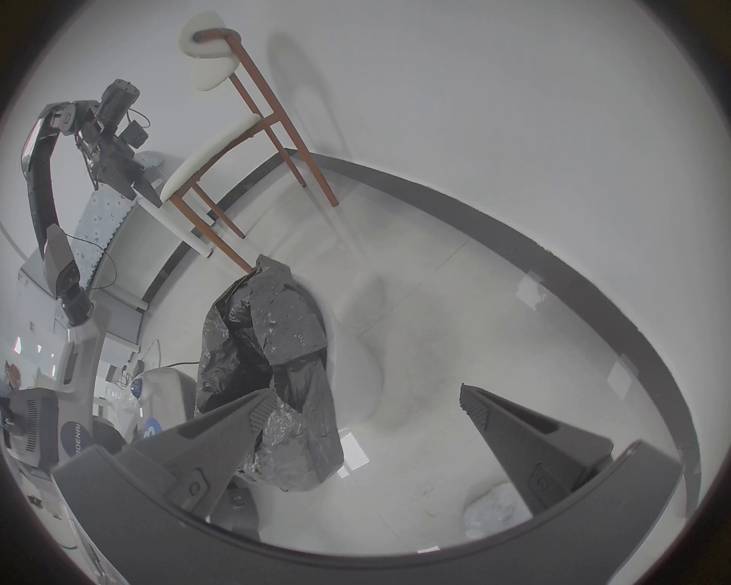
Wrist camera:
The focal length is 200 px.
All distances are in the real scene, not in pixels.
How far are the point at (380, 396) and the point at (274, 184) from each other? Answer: 1.300m.
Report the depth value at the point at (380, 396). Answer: 0.343m.
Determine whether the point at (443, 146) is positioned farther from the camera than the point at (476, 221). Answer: Nope.
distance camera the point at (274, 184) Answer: 1.090m.
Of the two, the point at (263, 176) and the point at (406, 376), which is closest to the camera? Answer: The point at (406, 376).
